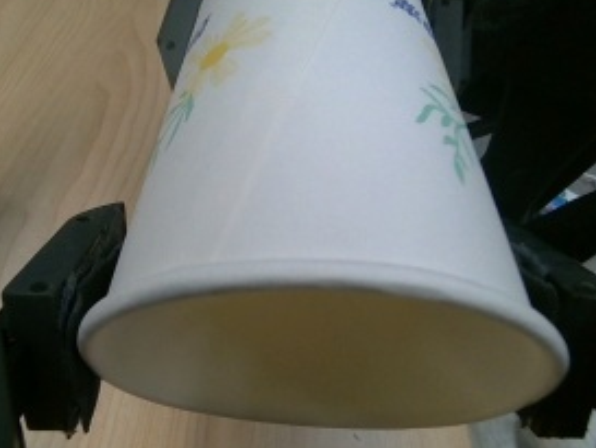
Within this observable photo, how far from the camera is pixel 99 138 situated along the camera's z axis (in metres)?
0.30

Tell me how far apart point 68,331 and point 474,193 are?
6.1cm

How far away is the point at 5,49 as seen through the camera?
13.08 inches

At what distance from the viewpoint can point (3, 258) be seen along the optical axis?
22.7 cm

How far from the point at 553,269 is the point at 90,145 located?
0.29 metres

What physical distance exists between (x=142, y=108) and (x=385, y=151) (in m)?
0.31

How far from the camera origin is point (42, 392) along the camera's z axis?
0.07 metres

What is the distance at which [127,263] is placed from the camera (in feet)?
0.21

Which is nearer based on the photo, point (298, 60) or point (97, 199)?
point (298, 60)

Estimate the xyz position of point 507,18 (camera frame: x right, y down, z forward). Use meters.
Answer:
(0.113, -0.112, 0.276)

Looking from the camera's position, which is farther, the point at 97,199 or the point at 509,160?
the point at 509,160

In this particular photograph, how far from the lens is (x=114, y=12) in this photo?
0.41m

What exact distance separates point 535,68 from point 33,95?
1.079 ft

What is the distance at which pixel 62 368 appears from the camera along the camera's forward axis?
67mm

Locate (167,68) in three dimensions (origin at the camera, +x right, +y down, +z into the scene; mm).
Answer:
(-35, -42, 124)

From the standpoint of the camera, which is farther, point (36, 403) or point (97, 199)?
point (97, 199)

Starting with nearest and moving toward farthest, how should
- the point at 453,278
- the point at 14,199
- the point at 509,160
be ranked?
1. the point at 453,278
2. the point at 14,199
3. the point at 509,160

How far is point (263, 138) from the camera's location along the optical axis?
0.206ft

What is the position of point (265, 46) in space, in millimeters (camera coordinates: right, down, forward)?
(-5, -27, 74)

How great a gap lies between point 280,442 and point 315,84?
194mm

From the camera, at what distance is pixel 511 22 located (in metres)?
0.28

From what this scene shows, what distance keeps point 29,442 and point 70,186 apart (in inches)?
5.79

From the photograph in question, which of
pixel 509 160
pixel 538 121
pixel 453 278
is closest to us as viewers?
pixel 453 278
